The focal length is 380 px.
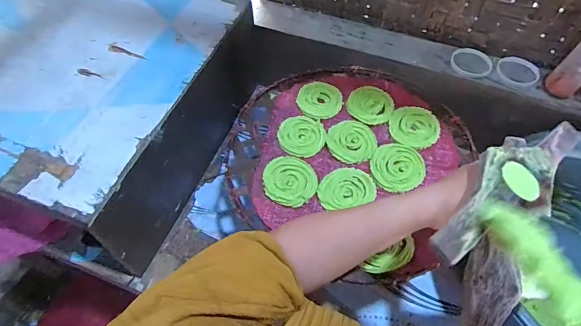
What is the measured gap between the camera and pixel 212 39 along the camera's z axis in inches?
27.57

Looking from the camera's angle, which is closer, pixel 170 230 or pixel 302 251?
pixel 302 251

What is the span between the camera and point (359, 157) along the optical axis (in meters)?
0.601

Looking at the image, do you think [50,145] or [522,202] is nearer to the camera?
[522,202]

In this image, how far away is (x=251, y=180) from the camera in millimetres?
573

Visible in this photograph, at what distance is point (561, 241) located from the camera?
0.781 metres

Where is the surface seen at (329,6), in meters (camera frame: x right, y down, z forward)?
(0.098, -0.392, 0.963)

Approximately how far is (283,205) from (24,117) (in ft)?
1.382

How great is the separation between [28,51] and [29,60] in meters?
0.023

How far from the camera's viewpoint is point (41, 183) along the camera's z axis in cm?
52.7

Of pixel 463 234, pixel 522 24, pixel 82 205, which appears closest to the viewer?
pixel 463 234

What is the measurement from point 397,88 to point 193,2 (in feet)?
1.392

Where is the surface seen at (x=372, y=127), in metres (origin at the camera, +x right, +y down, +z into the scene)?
(0.135, -0.060, 0.637)

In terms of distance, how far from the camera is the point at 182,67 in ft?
2.153

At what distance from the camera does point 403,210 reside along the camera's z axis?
40.8 cm

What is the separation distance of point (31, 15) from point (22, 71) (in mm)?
147

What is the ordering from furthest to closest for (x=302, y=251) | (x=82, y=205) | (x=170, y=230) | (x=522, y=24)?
1. (x=522, y=24)
2. (x=170, y=230)
3. (x=82, y=205)
4. (x=302, y=251)

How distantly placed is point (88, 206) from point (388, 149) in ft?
1.450

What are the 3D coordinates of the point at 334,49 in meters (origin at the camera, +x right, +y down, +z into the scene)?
(0.102, -0.263, 0.888)

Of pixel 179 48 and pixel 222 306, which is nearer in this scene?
pixel 222 306

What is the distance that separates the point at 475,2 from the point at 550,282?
705mm

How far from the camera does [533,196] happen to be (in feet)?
1.177

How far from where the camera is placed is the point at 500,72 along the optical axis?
2.830 ft
